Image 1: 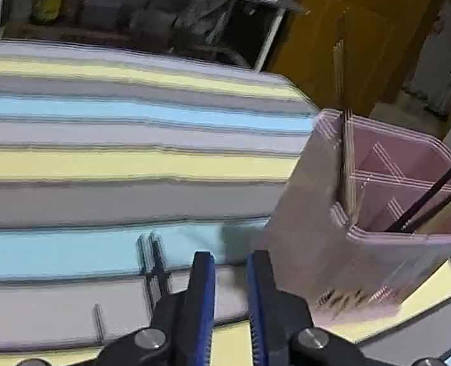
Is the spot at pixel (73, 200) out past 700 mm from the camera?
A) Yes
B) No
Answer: B
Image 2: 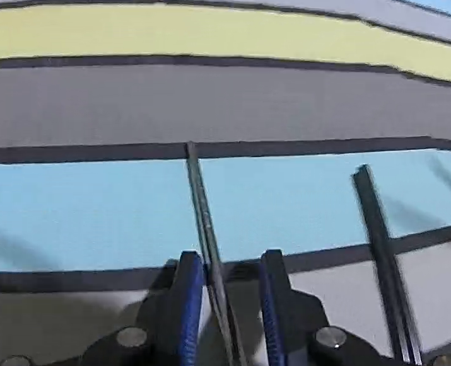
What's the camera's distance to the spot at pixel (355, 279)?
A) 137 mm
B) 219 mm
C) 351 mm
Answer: A
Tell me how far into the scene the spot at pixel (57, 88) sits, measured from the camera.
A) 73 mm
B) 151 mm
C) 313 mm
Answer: B
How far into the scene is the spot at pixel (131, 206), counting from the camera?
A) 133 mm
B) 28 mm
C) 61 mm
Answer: A
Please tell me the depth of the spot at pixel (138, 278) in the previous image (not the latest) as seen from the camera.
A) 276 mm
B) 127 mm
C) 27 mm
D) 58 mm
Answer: A
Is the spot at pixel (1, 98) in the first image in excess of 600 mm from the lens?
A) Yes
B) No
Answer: B
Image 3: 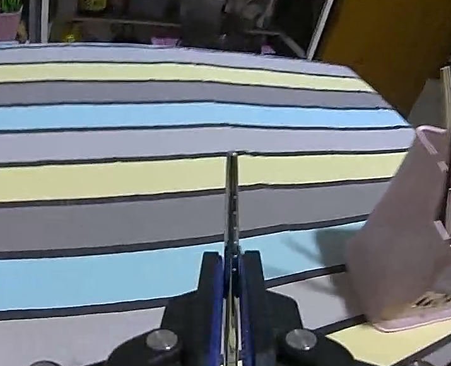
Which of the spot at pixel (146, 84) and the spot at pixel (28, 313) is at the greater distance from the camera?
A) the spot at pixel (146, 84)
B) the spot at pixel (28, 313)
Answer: A
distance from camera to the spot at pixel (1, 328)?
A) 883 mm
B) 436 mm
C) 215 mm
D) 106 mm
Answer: C
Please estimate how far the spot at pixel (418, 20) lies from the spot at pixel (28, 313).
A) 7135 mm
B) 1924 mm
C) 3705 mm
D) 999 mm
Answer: B
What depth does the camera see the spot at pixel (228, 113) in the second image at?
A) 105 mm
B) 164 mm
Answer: B
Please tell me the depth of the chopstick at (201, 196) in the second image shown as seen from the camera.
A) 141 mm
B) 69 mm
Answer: A
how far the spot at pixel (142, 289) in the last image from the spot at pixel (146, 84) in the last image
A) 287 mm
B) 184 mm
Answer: A
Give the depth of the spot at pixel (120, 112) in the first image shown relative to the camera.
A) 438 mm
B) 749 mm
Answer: A
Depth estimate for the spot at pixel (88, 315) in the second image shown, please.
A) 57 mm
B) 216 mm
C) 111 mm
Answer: C
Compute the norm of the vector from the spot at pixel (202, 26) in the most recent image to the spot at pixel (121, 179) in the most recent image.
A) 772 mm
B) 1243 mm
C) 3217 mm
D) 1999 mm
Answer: B
